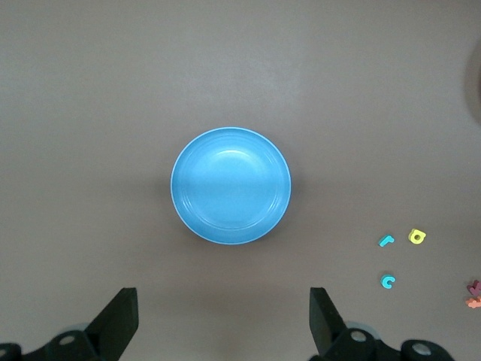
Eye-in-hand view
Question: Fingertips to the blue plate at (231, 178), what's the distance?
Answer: 34.0 cm

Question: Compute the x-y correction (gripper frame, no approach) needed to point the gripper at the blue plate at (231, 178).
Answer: left 1.0 cm; up 4.2 cm

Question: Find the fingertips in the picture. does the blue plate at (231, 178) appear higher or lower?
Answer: higher

